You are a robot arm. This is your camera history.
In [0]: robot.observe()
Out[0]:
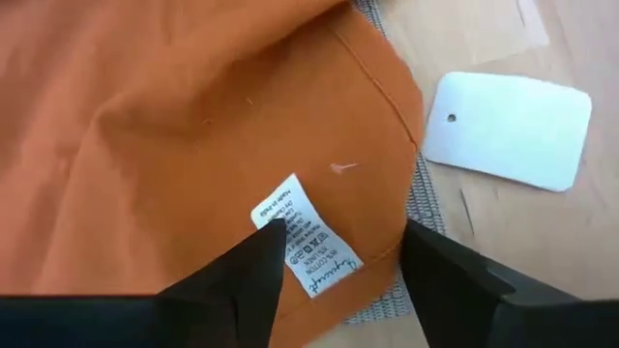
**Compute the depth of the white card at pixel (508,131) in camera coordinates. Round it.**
4 in

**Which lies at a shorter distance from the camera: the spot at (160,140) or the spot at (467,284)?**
the spot at (467,284)

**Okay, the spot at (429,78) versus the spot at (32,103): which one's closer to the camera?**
the spot at (429,78)

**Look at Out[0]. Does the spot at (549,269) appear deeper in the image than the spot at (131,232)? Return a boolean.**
false

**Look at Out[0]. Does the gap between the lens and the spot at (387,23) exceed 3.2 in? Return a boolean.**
true

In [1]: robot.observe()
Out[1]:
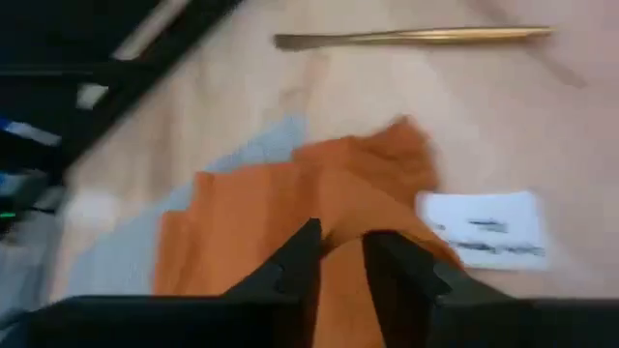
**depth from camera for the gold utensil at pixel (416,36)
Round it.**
8 in

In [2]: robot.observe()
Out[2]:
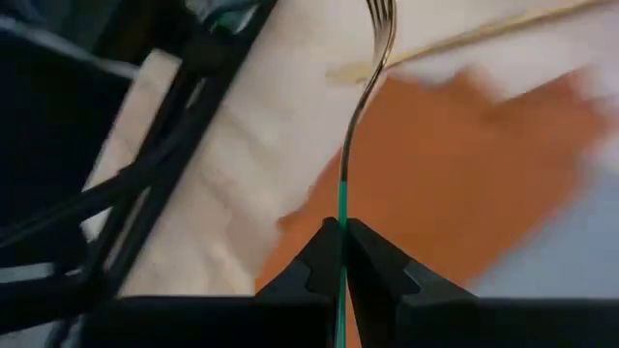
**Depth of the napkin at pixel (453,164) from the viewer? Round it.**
7 in

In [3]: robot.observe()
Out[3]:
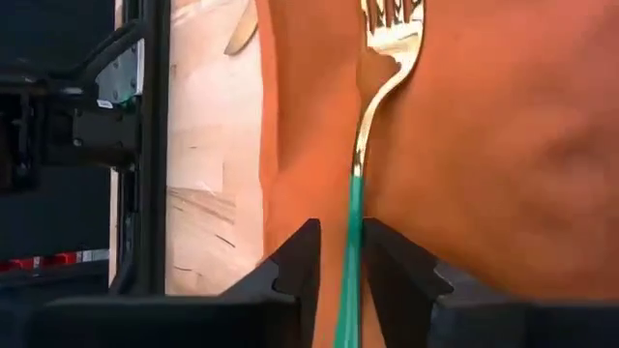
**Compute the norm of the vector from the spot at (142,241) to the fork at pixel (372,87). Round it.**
10 in

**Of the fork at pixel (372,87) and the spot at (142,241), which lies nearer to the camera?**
the fork at pixel (372,87)

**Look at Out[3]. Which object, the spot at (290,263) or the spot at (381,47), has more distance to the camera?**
the spot at (381,47)

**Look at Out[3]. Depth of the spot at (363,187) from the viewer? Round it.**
5 in

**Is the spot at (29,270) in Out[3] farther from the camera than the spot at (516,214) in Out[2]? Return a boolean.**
true

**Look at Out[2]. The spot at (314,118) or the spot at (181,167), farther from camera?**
the spot at (181,167)

